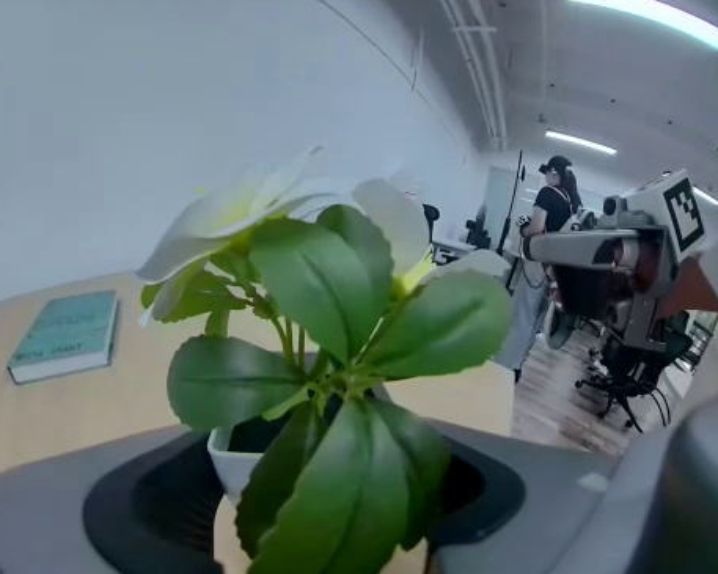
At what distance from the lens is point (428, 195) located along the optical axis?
257.6cm

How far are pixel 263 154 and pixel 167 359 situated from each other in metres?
0.913

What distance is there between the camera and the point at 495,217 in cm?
440.0

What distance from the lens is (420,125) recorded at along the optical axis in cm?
200.7

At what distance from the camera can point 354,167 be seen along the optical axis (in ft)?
4.639

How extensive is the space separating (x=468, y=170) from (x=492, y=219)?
1.126 metres

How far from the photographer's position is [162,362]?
253 mm

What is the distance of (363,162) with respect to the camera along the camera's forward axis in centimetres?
148.0

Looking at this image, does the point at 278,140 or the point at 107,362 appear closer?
the point at 107,362

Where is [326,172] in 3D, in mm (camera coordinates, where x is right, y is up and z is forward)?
(-160, 625, 1227)

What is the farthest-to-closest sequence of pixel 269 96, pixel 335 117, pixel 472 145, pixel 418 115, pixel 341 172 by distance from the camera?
pixel 472 145 > pixel 418 115 > pixel 341 172 > pixel 335 117 > pixel 269 96

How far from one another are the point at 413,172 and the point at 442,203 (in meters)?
1.500

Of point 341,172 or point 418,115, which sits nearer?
point 341,172

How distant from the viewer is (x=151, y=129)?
495mm

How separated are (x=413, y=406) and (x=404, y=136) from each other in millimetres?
2088

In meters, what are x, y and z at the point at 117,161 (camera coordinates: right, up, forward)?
(-0.683, 0.405, 0.438)

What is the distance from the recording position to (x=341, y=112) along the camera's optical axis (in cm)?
117.9
